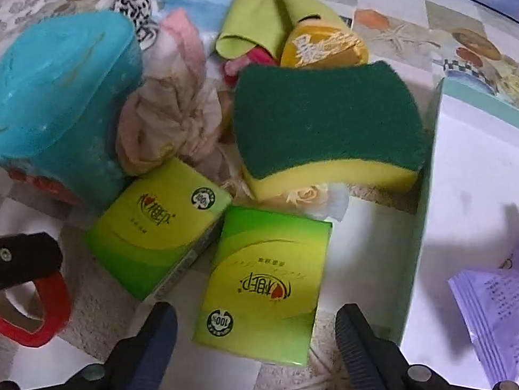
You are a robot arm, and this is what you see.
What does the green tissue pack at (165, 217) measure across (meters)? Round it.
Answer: It's about 0.06 m across.
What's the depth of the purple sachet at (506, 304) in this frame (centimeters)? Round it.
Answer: The purple sachet at (506, 304) sits about 11 cm away.
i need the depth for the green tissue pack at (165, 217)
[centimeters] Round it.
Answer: 15 cm from the camera.
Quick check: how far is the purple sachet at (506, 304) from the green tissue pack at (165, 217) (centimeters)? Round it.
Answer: It comes to 16 cm.
